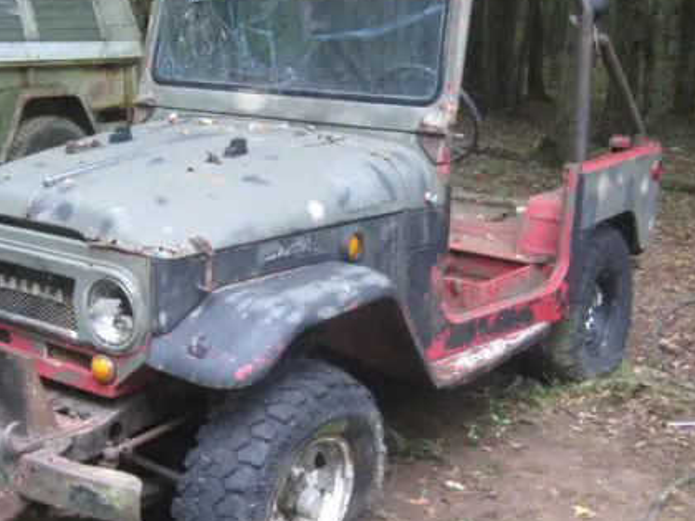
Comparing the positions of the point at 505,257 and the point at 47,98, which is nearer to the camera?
the point at 505,257

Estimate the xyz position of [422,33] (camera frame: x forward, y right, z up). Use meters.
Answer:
(4.54, 0.31, 0.95)

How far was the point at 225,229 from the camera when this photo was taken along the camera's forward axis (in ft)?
11.5

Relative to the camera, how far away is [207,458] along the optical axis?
11.1 feet

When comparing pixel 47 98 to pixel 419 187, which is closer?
pixel 419 187

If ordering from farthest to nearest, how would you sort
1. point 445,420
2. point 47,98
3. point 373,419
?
point 47,98 → point 445,420 → point 373,419

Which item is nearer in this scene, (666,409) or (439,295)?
(439,295)

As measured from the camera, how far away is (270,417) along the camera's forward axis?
11.4 ft

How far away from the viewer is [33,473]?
10.4 feet

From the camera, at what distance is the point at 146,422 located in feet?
11.8

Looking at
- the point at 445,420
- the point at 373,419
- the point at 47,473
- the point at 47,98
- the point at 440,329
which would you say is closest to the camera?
the point at 47,473

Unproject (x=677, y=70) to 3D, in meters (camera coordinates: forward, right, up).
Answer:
(18.85, 5.63, 3.25)

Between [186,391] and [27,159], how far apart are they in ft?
4.04

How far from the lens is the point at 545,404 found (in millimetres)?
5704

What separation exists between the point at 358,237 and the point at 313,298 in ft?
2.02

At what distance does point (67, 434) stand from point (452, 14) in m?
2.36

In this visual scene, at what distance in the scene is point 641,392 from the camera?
5.92 metres

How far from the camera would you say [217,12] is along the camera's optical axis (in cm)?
495

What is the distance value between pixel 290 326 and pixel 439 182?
143cm

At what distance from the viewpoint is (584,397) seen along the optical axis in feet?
19.0

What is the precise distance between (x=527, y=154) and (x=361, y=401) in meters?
10.1

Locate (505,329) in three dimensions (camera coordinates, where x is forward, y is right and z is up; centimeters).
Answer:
(502, 73, -32)

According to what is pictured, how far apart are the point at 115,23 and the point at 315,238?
7.33m
